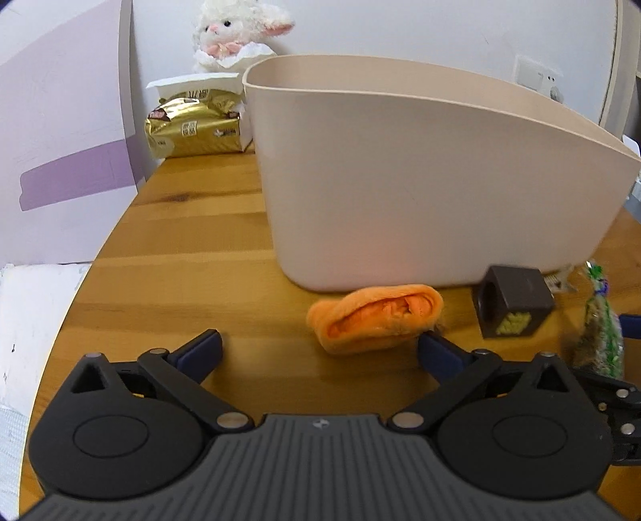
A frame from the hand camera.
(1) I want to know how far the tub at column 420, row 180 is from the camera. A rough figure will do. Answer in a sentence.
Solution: The camera is 113 millimeters from the tub at column 420, row 180.
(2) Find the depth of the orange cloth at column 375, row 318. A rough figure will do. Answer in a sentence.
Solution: The orange cloth at column 375, row 318 sits about 137 millimeters away.
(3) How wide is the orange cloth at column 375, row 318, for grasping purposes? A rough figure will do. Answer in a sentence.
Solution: It's about 32 millimeters across.
